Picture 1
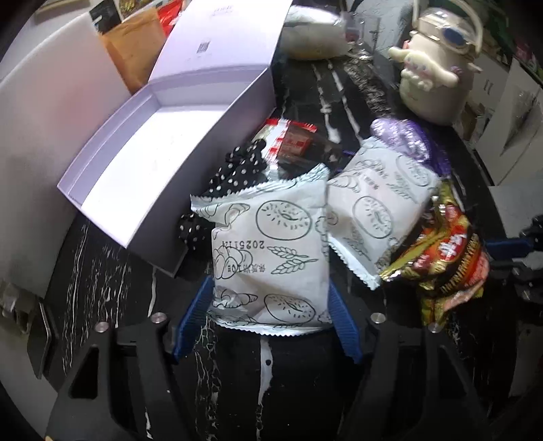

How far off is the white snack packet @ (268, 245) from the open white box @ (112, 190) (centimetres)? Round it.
23 cm
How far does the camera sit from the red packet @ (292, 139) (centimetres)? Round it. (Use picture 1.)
17 cm
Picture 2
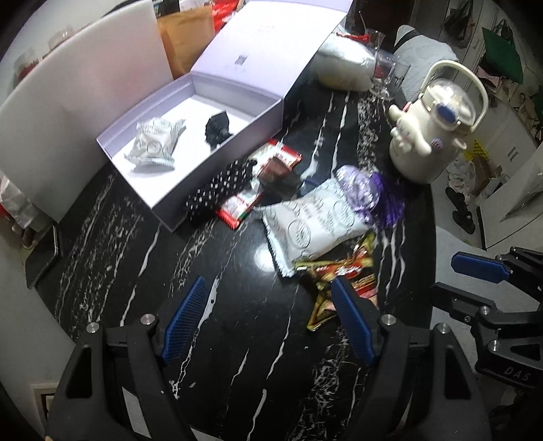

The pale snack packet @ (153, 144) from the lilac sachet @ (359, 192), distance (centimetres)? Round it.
28 cm
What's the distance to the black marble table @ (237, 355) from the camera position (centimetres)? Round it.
18 cm
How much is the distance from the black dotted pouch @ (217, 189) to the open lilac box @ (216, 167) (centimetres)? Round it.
3 cm
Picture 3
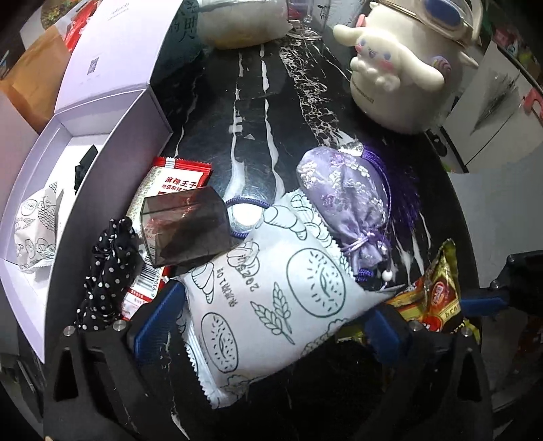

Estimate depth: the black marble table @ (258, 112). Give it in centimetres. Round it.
18 cm
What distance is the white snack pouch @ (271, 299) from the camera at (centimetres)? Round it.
8 cm
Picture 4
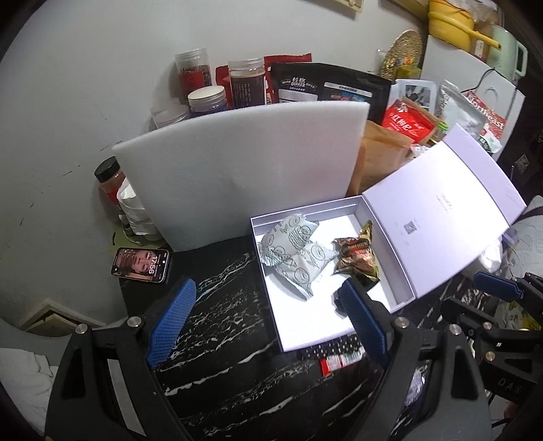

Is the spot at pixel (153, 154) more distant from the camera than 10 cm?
yep
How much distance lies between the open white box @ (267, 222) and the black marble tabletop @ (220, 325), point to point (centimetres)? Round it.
20 cm
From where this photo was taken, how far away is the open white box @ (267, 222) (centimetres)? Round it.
38 cm
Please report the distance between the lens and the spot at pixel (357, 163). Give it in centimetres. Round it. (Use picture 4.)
32 cm
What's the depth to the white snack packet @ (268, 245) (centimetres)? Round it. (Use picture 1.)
10 cm
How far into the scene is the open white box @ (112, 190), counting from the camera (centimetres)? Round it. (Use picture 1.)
21 cm
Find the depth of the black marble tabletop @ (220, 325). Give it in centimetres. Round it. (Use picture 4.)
31 cm
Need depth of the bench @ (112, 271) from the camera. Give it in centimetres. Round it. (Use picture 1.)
16 cm
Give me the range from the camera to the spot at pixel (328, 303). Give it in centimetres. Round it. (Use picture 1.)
9 cm
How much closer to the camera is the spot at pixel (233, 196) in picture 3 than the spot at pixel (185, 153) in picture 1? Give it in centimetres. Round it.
7 cm
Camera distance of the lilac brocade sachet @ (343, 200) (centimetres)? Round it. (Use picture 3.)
10 cm
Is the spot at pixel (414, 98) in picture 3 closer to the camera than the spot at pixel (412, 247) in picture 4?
yep
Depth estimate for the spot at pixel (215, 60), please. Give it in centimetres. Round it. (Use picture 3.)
23 cm
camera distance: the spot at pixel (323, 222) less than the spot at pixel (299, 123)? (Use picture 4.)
nope
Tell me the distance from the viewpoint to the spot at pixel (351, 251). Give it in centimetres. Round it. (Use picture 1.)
11 cm
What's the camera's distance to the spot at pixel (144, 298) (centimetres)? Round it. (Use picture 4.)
33 cm
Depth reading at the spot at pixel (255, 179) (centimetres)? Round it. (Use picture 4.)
30 cm
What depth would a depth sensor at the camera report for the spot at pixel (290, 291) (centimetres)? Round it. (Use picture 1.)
10 cm
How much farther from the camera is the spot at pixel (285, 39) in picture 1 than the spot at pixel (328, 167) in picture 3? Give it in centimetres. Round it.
17 cm
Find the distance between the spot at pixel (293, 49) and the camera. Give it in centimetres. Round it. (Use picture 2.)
24 cm
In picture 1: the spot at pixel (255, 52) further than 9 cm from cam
yep
